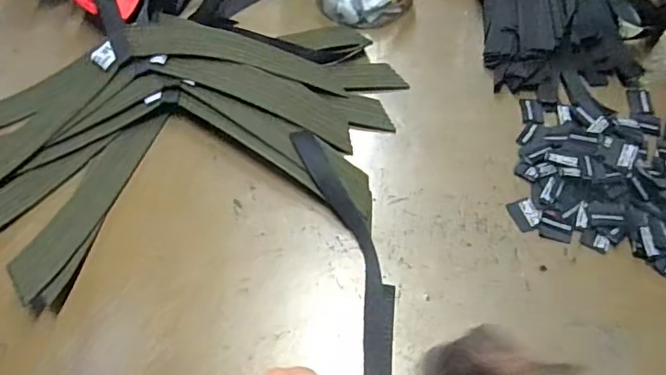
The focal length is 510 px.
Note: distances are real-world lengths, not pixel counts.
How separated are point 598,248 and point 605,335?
6.1cm

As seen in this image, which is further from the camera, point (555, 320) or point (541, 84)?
point (541, 84)

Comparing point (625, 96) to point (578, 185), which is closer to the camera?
point (578, 185)

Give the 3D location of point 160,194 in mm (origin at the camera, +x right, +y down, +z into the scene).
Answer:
(-135, 5, 406)

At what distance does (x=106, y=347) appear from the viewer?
34.9 centimetres

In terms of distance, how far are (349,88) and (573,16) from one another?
211 millimetres

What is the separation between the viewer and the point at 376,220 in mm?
388

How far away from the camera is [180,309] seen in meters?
0.36

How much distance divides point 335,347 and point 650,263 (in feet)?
0.75

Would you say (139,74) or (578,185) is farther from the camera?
(139,74)

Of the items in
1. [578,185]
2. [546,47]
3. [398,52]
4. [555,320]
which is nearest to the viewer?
[555,320]

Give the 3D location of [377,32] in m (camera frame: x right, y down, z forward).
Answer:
(0.044, -0.151, 0.489)

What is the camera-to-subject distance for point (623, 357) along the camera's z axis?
1.096ft

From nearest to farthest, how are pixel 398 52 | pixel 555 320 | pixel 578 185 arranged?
pixel 555 320 → pixel 578 185 → pixel 398 52

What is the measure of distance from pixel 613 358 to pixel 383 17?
13.72 inches

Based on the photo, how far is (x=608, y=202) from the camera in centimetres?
37.7

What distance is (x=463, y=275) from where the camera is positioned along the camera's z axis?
14.27 inches

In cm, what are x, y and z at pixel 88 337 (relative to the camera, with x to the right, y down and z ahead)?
(-16.4, 10.0, 35.2)

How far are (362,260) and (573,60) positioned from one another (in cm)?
26.8

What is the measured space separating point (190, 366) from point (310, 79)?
244mm

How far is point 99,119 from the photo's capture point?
16.87 inches

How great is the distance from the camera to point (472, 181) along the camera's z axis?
402 millimetres

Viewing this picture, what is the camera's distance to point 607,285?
35.6 centimetres
